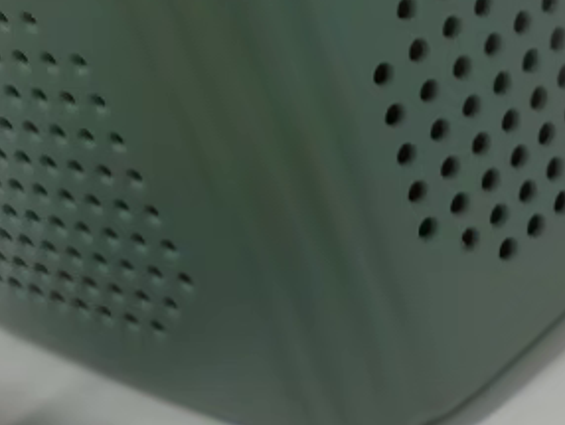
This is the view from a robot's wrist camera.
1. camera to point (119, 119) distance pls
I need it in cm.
25.7 cm.
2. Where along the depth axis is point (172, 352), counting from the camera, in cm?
31.3 cm.
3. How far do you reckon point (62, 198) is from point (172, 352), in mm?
50 mm.
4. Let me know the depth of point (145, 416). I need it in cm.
33.9 cm.
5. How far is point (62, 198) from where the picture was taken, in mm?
298 mm.
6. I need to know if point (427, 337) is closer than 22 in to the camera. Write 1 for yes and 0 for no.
1
